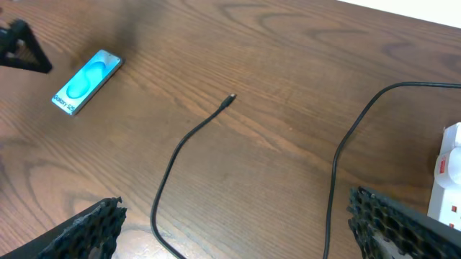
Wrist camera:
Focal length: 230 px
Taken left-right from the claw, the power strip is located 257 millimetres to the right.
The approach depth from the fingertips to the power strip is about 141 millimetres.
